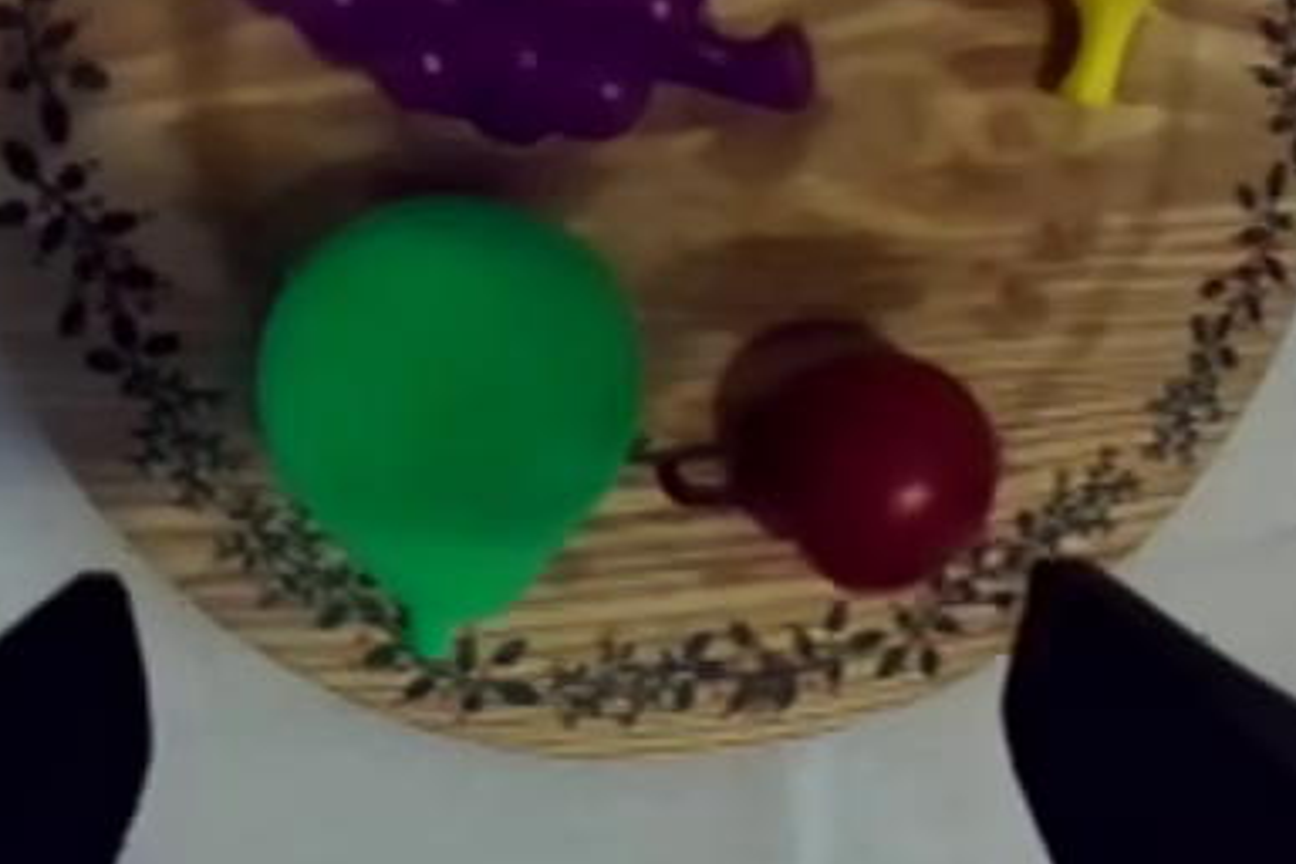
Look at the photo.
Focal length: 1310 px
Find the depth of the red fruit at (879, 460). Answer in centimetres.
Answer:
26.1 centimetres
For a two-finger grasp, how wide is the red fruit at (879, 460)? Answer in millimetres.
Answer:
53 millimetres
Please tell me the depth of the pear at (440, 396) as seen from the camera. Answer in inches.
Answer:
9.0 inches
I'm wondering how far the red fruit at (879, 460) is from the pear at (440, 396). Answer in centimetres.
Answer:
9.3 centimetres
